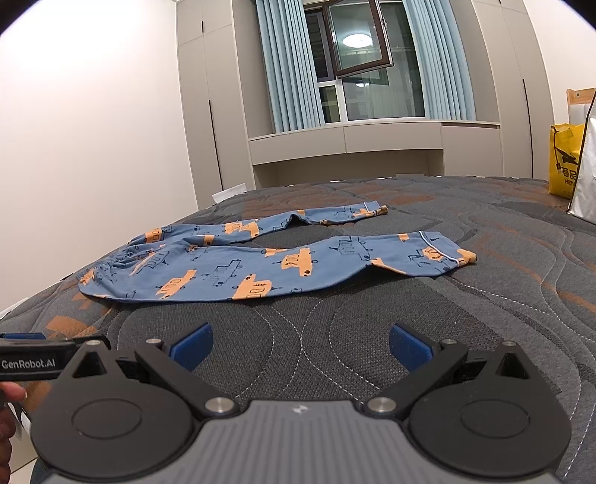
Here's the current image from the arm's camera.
Would pixel x=313, y=186 be farther from the viewpoint than pixel x=519, y=201?
1. No
2. Yes

2

Next: depth of pixel x=235, y=82 minus depth of pixel x=514, y=270.
1. 5 ft
2. 1 ft
3. 3 ft
4. 2 ft

1

Tell which is farther away: pixel x=427, y=116 or pixel x=528, y=278.
1. pixel x=528, y=278
2. pixel x=427, y=116

2

